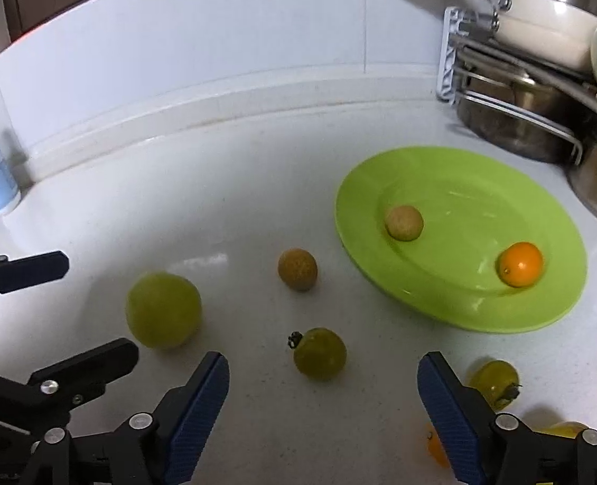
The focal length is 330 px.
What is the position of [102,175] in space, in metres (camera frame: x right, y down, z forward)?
(-0.274, -0.098, 0.390)

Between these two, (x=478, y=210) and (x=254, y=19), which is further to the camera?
(x=254, y=19)

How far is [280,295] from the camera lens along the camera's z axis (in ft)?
0.72

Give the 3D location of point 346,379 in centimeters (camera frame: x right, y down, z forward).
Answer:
(2.7, 7.8, 17.2)

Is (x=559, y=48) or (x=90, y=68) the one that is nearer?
(x=559, y=48)

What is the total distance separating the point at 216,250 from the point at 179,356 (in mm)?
95

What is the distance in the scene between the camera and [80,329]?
210 mm

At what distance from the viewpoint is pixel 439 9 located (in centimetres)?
37.6

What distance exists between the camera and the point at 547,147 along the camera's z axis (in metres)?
0.31

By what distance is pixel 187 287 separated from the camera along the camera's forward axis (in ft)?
0.61

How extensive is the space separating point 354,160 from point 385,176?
0.06 m

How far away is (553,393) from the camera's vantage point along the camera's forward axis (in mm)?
141

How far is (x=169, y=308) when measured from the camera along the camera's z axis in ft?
0.56

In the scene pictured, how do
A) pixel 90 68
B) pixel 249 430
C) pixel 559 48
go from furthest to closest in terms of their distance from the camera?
pixel 90 68 → pixel 559 48 → pixel 249 430

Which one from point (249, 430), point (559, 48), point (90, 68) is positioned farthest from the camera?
point (90, 68)

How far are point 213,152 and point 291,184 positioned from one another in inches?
5.15

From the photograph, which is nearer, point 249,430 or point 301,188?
point 249,430

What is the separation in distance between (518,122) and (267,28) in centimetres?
35.2

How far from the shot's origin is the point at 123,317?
0.709 feet

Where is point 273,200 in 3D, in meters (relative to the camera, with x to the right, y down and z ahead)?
(-0.023, -0.039, 0.298)

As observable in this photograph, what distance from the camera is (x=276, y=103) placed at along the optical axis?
45.2 centimetres

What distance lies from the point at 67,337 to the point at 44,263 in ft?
0.28

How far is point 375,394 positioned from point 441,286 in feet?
0.28
